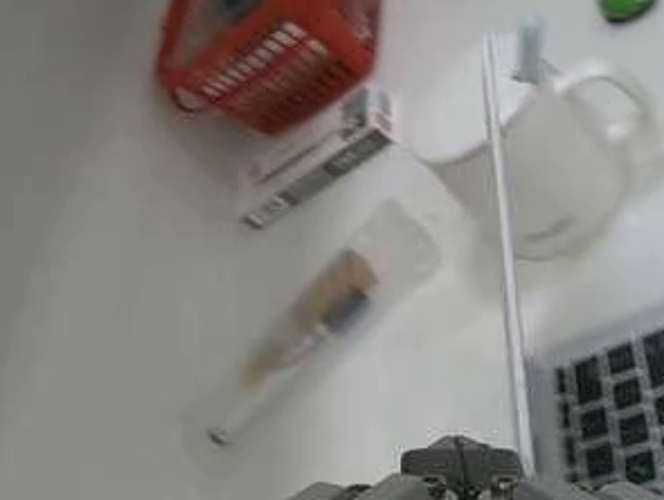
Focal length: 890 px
depth of point column 259, row 248
Give it in m. No need to be exact. 0.72 m
Point column 503, row 102 or point column 480, row 23, farther from camera? point column 480, row 23
Determine the distance from point column 480, row 23 to point column 163, row 192. Give it in m. No need to be exact. 0.29 m
Checking: how far is point column 244, row 257 from my camera right now, in m? No need to be exact. 0.73 m
What's the camera's distance to point column 79, row 75, in m? No need to be exact. 0.72 m
Quick check: how far is point column 259, row 248 from point column 244, row 257, in m? No need to be exact. 0.02 m
